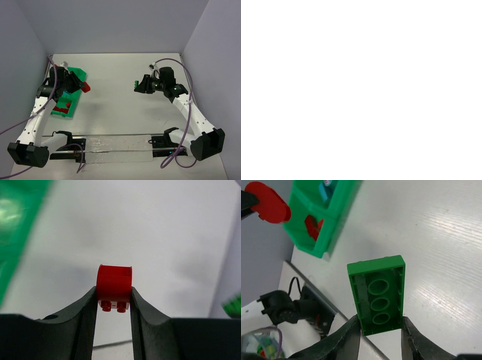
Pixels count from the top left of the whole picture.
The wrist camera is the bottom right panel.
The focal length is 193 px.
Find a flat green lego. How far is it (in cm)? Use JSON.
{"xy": [378, 295], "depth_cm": 12.4}
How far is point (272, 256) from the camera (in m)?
0.733
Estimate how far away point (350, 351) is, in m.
0.108
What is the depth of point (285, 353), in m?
0.803
